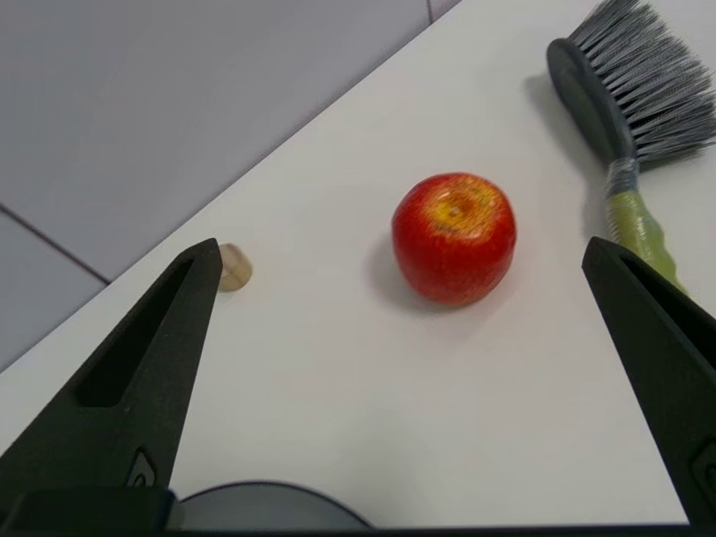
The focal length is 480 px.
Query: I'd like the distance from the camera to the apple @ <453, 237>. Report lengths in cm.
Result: ~27.6 centimetres
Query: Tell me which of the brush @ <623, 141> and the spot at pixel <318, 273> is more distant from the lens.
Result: The spot at pixel <318, 273>
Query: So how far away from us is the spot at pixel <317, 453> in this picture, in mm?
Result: ~300 millimetres
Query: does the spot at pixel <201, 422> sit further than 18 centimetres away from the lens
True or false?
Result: True
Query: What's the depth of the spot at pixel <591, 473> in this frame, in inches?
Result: ~9.9 inches
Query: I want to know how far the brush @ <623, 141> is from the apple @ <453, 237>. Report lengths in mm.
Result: ~143 millimetres
